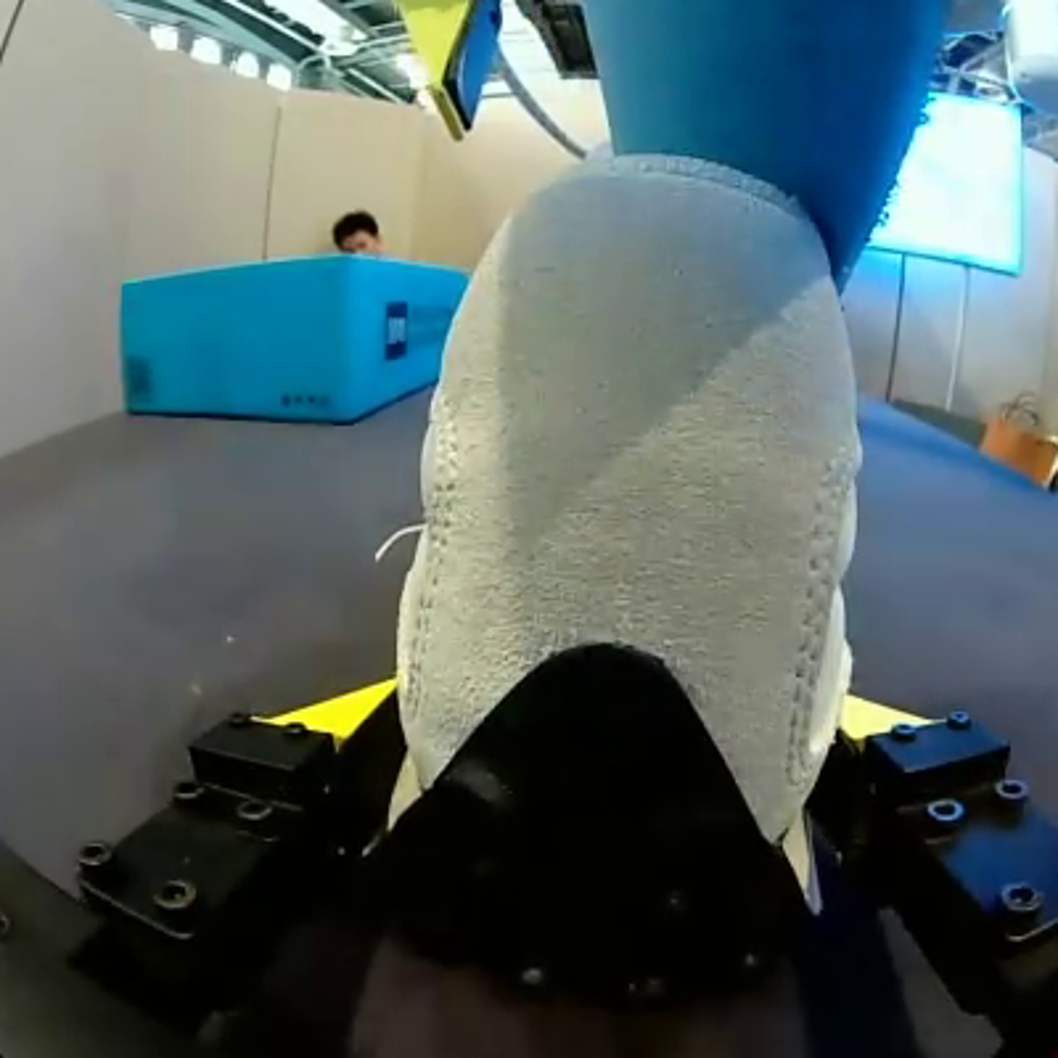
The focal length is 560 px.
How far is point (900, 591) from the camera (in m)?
0.226
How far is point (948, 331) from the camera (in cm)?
187.9
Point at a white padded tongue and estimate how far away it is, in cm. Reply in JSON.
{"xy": [641, 464], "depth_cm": 7.1}
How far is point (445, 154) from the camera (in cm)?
232.4
